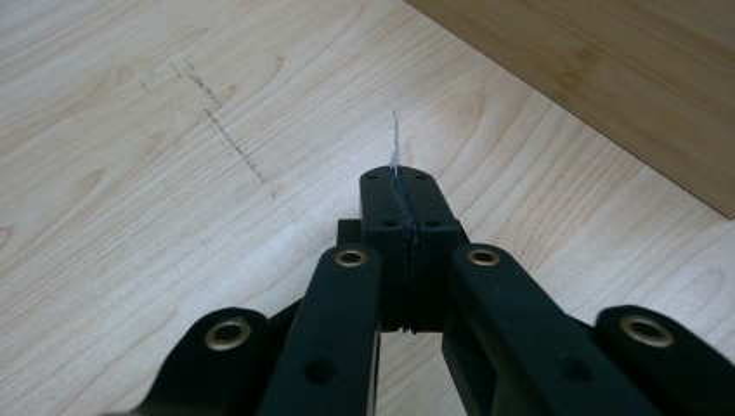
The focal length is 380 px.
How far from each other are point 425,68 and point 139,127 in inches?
6.45

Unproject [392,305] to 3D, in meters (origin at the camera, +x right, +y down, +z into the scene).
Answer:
(0.006, 0.022, 0.086)

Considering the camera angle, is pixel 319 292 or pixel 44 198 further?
pixel 44 198

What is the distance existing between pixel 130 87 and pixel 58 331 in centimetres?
14.1

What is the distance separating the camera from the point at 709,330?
5.57 inches

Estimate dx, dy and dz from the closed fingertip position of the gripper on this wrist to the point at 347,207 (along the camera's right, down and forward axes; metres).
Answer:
(-0.014, 0.004, 0.069)

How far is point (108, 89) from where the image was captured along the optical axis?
0.740 ft

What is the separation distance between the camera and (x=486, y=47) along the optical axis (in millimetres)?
206

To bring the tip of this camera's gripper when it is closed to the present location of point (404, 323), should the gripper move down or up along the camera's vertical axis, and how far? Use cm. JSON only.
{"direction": "down", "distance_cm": 3.2}

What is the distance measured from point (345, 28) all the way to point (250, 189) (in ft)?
0.389

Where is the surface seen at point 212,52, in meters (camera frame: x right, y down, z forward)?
(-0.096, -0.096, 0.231)

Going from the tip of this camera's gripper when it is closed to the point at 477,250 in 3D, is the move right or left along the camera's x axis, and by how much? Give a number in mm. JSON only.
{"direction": "right", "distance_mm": 19}

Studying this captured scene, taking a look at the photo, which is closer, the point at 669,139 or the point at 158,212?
the point at 669,139

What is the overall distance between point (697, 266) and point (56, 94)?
13.59 inches

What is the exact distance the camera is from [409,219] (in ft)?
0.298

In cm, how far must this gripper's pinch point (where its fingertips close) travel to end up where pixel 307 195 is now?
8.1

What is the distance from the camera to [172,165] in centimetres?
19.7

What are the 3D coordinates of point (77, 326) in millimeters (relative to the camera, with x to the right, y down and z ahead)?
(-128, 52, 164)

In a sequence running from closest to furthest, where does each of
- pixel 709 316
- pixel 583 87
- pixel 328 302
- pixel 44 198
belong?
pixel 328 302
pixel 709 316
pixel 583 87
pixel 44 198

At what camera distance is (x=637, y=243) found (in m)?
0.157

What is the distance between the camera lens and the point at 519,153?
180 millimetres

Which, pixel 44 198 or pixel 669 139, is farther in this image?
pixel 44 198

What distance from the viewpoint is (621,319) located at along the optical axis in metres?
0.058

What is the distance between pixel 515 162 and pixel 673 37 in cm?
7.1

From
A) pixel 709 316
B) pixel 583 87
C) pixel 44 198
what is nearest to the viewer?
pixel 709 316

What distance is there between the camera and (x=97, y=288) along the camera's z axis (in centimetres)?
17.1

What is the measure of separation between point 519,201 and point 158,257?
0.168 meters
